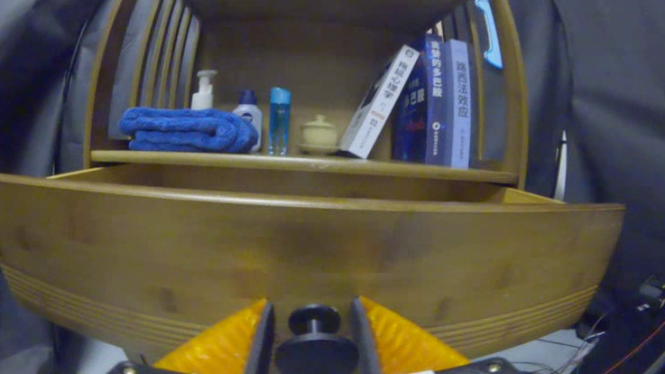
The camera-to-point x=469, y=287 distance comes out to 15.5 centimeters.
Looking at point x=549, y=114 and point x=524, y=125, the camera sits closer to point x=524, y=125.
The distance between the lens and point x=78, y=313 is 12.8 centimeters.
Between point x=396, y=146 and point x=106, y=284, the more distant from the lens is point x=396, y=146.
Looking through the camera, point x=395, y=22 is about 56.6 centimeters away.
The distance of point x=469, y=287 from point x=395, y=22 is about 65.0 centimeters.
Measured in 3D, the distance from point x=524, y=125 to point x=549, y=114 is 68.9 centimeters.
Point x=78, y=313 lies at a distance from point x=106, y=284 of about 5.3 centimeters.
